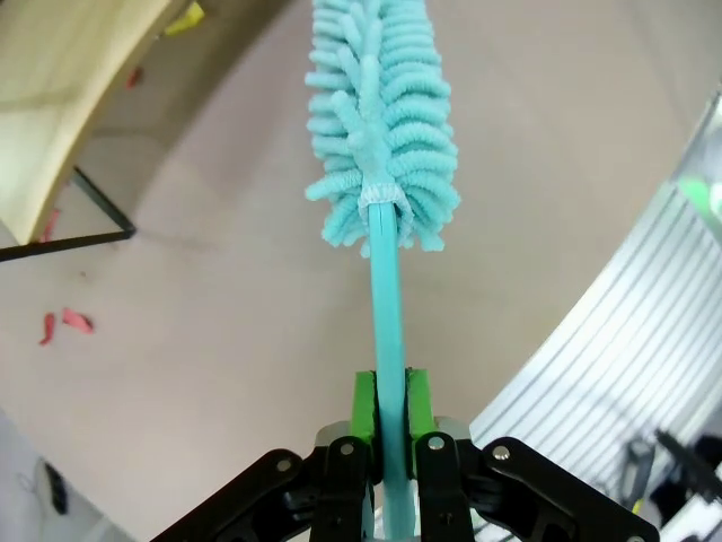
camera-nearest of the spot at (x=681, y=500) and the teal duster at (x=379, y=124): The teal duster at (x=379, y=124)
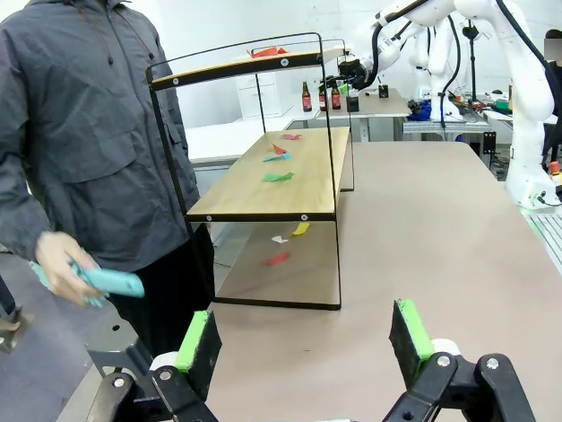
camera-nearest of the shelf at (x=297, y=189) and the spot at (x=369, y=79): The shelf at (x=297, y=189)
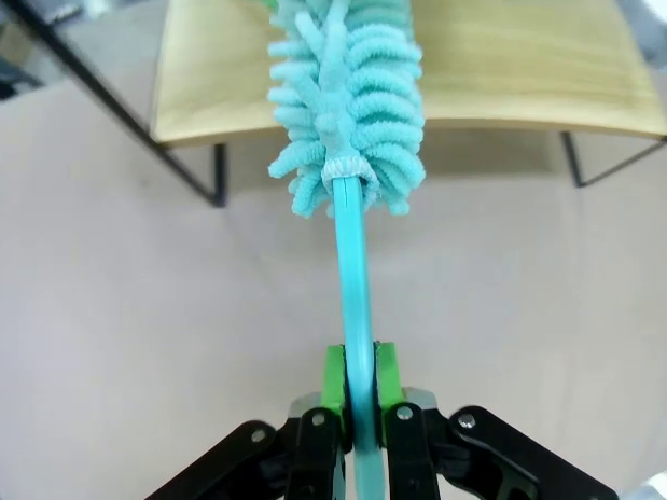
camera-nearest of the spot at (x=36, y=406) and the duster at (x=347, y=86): The duster at (x=347, y=86)
